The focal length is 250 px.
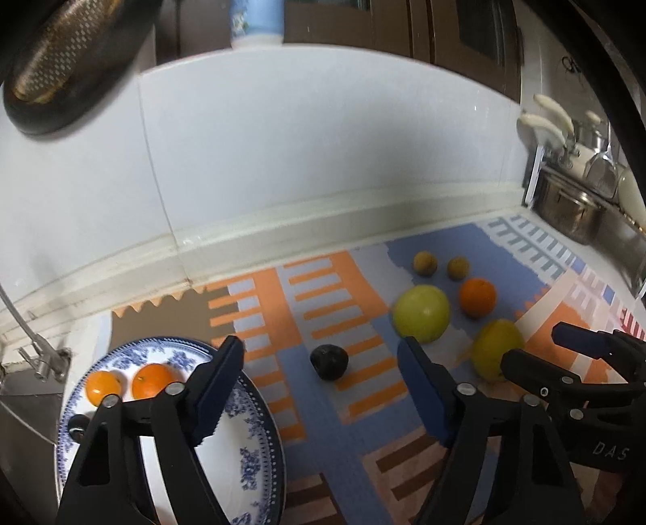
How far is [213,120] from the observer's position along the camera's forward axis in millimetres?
190

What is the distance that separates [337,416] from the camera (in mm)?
149

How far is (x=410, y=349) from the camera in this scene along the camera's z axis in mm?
96

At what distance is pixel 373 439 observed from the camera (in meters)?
0.133

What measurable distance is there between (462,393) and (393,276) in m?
0.199

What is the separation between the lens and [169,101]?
0.521 feet

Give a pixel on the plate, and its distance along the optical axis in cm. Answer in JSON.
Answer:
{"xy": [259, 444], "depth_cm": 12.3}

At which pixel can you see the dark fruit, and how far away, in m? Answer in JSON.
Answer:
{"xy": [330, 362], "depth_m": 0.163}

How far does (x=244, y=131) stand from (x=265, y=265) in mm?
150

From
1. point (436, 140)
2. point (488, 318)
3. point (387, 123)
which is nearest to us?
point (488, 318)

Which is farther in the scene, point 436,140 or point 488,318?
point 436,140

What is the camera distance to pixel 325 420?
0.147 metres

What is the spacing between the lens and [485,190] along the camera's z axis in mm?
374

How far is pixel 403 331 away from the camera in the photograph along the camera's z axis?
0.601 feet

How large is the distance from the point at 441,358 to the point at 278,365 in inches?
5.21

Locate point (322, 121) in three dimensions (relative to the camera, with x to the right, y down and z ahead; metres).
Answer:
(0.003, -0.163, 0.231)

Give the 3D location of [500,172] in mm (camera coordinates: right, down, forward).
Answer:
(374, -210, 379)

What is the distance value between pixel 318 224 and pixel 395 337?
0.159 meters
